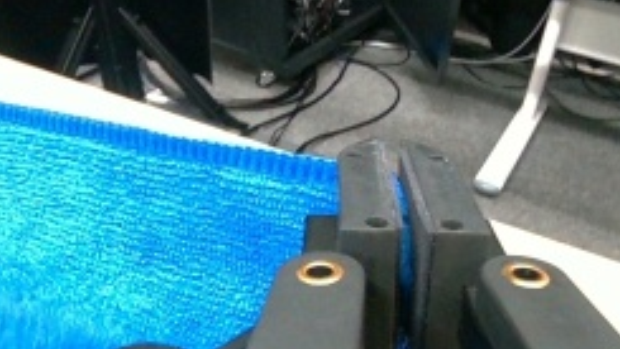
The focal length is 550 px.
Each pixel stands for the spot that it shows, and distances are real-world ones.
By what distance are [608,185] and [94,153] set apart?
1.428 metres

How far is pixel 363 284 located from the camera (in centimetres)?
6.9

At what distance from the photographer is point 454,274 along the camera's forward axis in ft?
0.256

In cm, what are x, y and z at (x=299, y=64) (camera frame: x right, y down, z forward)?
(-2.6, -32.3, 161.6)

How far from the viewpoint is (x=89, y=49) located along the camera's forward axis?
1457 millimetres

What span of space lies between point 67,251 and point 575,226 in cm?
126.3

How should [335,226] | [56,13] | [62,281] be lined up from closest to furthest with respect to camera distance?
[335,226], [62,281], [56,13]

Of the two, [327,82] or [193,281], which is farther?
[327,82]

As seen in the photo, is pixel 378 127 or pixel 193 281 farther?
pixel 378 127

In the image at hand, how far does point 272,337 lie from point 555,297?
0.112 ft

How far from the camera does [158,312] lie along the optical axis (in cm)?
16.9

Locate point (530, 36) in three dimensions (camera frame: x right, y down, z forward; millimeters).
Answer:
(681, -426, 1648)

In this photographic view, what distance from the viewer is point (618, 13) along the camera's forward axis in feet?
4.196

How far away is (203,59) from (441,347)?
4.935ft

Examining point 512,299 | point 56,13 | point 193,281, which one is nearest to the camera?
point 512,299

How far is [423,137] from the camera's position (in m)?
1.497

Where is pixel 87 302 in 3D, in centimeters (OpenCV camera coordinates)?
(-7.1, 4.1, 18.0)

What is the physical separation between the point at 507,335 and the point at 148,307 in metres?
0.132

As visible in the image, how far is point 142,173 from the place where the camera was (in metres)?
0.164

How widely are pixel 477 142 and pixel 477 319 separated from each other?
1.475 metres

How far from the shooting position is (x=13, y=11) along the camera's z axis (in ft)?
4.293

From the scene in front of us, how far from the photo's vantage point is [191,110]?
5.116 ft
